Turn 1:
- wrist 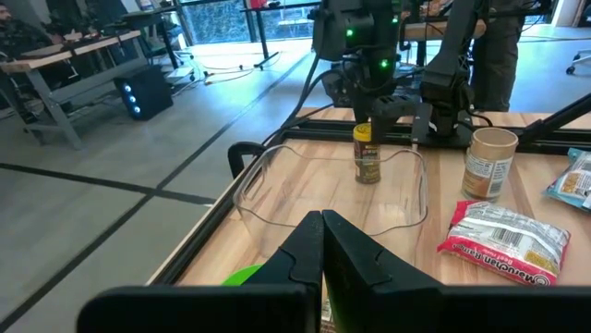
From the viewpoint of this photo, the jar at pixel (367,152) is 0.54 meters away.
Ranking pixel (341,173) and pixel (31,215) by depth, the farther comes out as pixel (31,215).
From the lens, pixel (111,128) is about 3.40 meters away.
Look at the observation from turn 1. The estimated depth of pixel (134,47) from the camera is 3.51 meters.
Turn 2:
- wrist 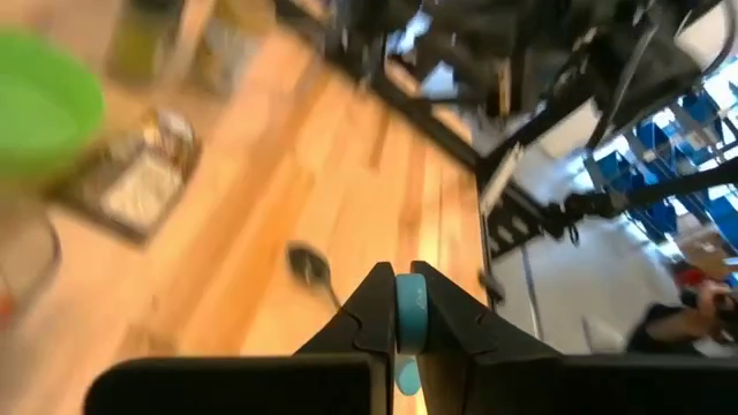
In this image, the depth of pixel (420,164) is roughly 0.68 meters.
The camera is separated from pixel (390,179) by 0.59 meters.
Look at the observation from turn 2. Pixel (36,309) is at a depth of 0.24 meters.
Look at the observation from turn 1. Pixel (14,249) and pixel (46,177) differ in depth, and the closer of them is pixel (14,249).
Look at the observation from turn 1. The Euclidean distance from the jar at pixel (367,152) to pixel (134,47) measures 3.87 meters.
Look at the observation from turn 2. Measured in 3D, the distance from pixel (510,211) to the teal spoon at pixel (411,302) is 0.81 meters.
